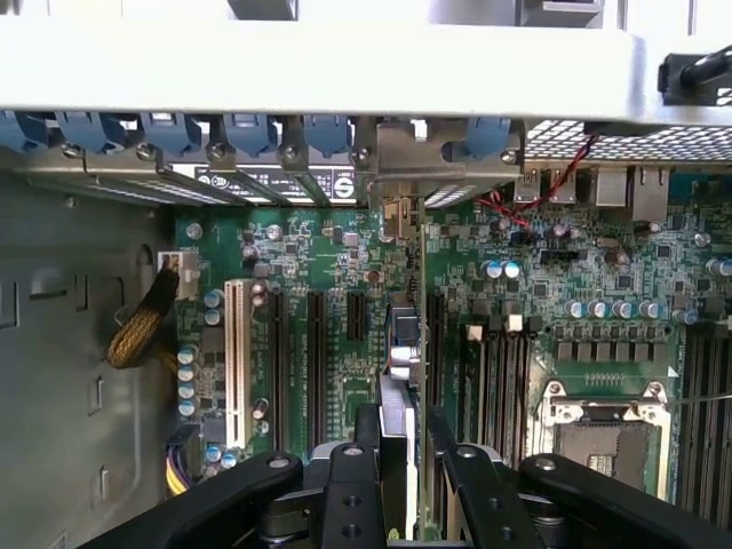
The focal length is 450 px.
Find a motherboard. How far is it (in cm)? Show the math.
Pixel: (557, 317)
Edge pixels: (180, 343), (686, 337)
Size in the image = sqrt((686 - 180)^2 + (343 - 337)^2) = 506 px
Physical size: about 27.4 cm
Distance from the camera = focal length * physical size / size in the image = 450 * 27.4 / 506 = 24.4 cm
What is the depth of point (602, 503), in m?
0.086
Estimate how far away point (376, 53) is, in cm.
8.2
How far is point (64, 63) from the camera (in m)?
0.080
